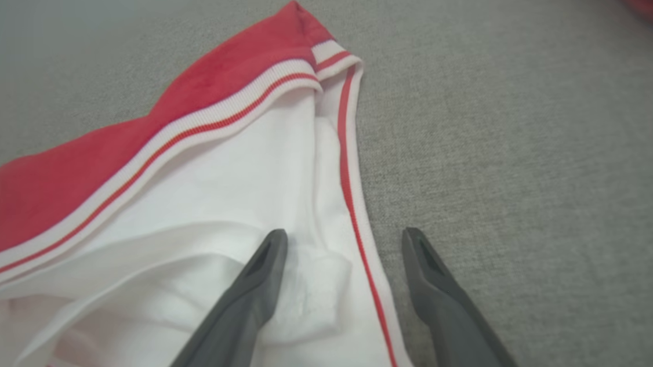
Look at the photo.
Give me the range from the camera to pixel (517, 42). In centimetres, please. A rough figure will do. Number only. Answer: 12
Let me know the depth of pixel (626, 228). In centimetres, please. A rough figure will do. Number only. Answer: 7
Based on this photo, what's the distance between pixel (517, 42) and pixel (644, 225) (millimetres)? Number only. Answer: 89
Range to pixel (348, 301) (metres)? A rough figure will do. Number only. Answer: 0.08
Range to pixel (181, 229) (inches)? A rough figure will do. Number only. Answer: 4
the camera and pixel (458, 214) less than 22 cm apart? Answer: Yep.
